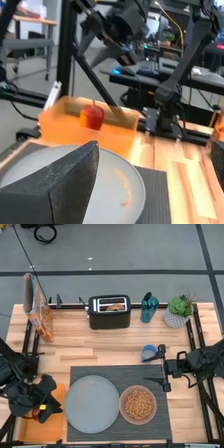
(1) Could you check which is nearer to the camera, the orange tray at (59, 127) or point (140, 82)?
Solution: orange tray at (59, 127)
(2) What's the depth to point (207, 50), in centimeters? Number only.
Solution: 107.4
(3) what is distance of point (53, 134) to the camera
Give it in centimeters. Number only.
Solution: 55.2
(4) point (75, 145) or point (158, 214) nearer to camera
Solution: point (158, 214)
(5) Would you say point (15, 88) is behind point (157, 209), depth-wise, from the camera's view? (Y/N)
Solution: Y.
(6) Checking: how far is point (140, 82) from the orange tray at (59, 127), in centimeters? Number only.
Solution: 67.1
